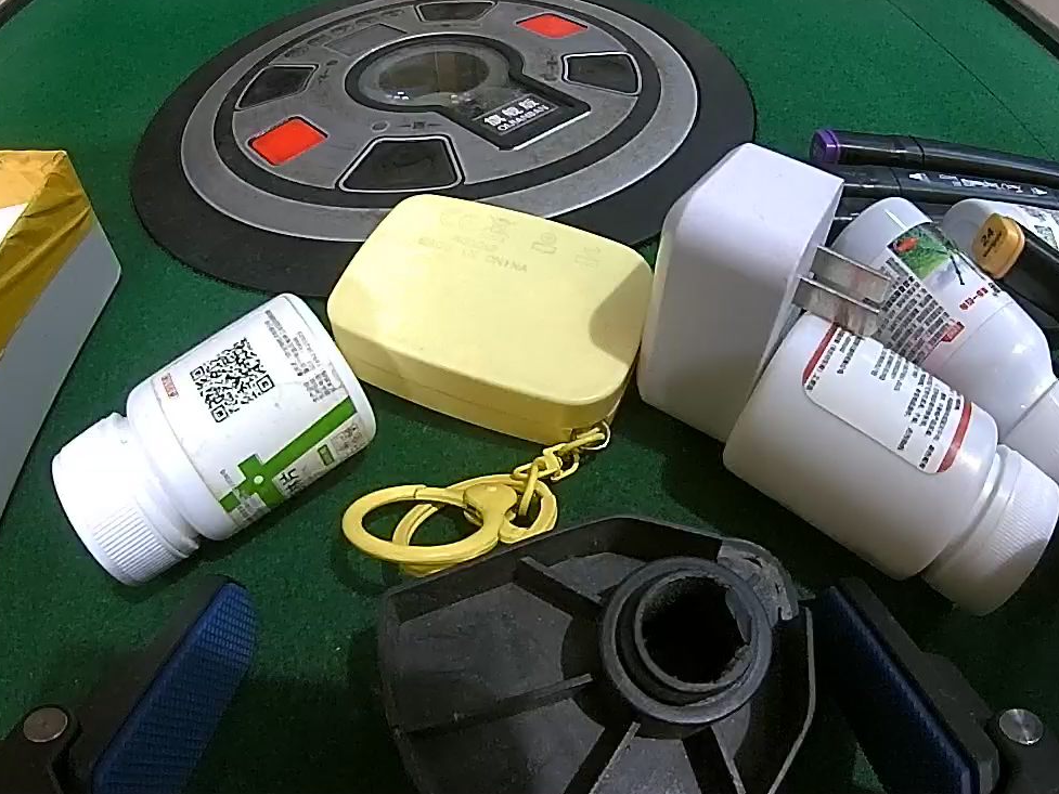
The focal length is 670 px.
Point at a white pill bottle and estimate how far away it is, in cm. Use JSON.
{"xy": [263, 405], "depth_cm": 11.4}
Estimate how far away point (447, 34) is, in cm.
25.1
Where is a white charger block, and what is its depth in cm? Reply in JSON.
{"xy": [739, 238], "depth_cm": 9.9}
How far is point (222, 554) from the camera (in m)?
0.121
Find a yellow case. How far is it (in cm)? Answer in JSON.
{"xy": [492, 317], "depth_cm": 13.1}
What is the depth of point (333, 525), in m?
0.125
